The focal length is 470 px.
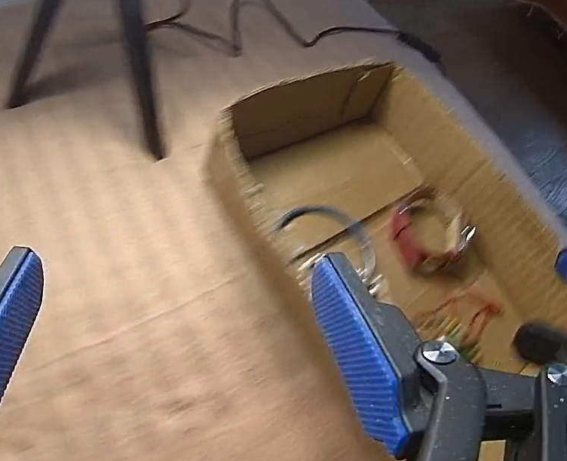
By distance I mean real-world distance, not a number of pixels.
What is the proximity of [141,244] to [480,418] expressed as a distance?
0.241 meters

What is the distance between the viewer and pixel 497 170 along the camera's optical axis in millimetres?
309

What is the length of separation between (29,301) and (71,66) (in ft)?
0.975

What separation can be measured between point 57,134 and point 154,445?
0.220 metres

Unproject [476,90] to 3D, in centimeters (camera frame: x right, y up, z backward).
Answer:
(49.6, 31.7, -105.7)

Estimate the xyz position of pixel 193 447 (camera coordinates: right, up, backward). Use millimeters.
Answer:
(-41, -118, -227)

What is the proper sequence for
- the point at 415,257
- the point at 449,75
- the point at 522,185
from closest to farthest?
the point at 415,257, the point at 522,185, the point at 449,75

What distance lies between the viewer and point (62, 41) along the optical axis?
339mm

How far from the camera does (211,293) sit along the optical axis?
0.274 m

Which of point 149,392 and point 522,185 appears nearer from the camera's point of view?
point 149,392

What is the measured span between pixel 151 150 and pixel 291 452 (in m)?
0.217

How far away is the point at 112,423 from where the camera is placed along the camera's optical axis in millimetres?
220

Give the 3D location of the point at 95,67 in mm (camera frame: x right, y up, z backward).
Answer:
(-150, 130, -336)

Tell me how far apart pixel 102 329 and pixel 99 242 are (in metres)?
0.056

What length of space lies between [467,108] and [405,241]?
231 mm

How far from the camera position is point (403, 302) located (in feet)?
0.994

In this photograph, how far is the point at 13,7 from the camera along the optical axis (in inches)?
13.36

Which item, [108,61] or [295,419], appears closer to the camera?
[295,419]

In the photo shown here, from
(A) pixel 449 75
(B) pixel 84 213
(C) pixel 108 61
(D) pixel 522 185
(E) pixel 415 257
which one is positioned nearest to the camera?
(B) pixel 84 213

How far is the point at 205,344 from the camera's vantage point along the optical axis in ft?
0.845

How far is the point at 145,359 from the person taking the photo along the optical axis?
0.243 m

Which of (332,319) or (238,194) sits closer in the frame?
(332,319)

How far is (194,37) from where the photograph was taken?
385 mm
